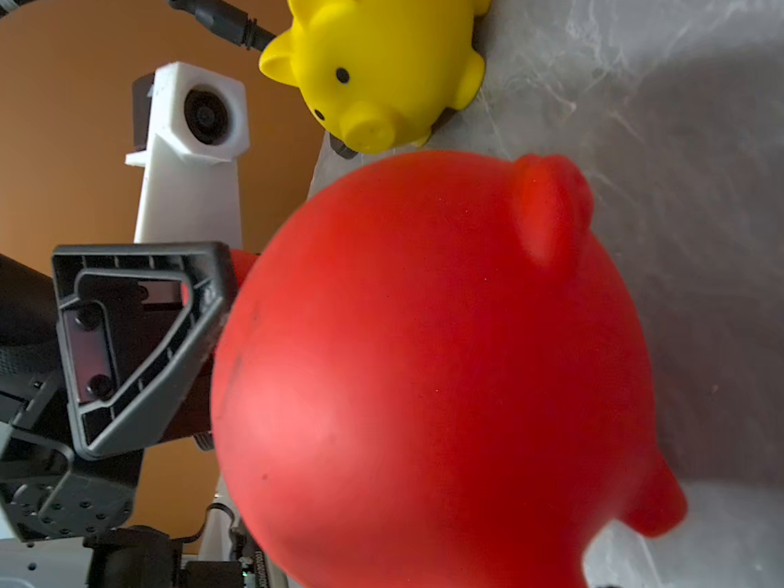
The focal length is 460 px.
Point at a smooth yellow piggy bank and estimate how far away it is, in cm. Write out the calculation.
Location: (382, 63)
Endpoints: (264, 50), (474, 50)
Size in the image = 474 - 264 = 210 px
Real size ~ 11.6 cm
Distance = focal length * real size / size in the image = 460 * 11.6 / 210 = 25.4 cm
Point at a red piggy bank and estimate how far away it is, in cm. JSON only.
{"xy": [432, 404], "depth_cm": 7.3}
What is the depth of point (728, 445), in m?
0.119
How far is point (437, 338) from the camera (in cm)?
7.4
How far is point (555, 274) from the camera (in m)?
0.080
